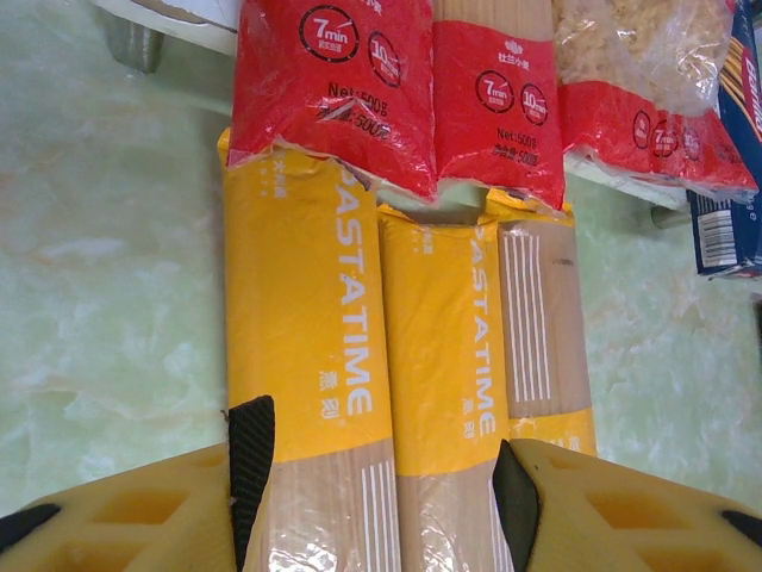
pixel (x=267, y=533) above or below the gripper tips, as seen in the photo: below
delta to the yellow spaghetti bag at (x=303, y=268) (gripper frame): left by 4.0 cm, then down by 2.9 cm, then forward by 12.8 cm
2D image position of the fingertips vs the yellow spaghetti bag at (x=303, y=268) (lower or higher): lower
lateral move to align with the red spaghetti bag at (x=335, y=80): left by 1.9 cm
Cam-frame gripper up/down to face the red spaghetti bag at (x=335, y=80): up
